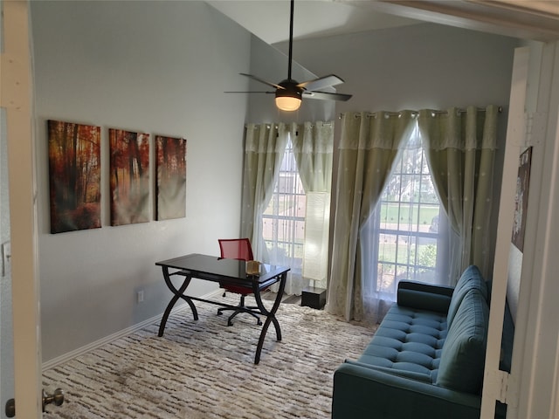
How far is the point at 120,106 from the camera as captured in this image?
3.61 metres

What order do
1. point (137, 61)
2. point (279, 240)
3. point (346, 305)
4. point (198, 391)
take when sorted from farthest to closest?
point (279, 240) → point (346, 305) → point (137, 61) → point (198, 391)

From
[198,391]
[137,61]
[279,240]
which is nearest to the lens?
[198,391]

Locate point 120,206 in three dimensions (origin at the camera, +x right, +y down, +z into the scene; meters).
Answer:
(-1.55, -0.03, 3.67)

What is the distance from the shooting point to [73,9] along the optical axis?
3.11 meters

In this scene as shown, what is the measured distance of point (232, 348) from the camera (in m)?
3.61

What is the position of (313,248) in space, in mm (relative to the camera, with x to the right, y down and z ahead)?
(441, 510, 4902)

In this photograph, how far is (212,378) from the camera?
121 inches

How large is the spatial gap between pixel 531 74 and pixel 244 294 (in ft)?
11.2

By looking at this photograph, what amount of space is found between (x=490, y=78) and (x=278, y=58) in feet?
9.10

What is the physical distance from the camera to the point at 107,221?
11.8ft

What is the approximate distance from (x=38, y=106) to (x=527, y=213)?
3.29m

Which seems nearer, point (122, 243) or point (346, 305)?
point (122, 243)

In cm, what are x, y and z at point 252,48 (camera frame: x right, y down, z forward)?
(-39, -237, 549)

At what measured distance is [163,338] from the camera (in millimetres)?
3791

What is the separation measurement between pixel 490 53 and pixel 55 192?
429 centimetres

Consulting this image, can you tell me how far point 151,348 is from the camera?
356 cm

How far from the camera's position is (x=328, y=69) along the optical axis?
180 inches

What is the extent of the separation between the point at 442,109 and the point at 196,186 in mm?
2987

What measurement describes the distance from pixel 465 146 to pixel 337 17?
190 centimetres

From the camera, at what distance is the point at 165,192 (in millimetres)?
4199

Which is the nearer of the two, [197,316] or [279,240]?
[197,316]
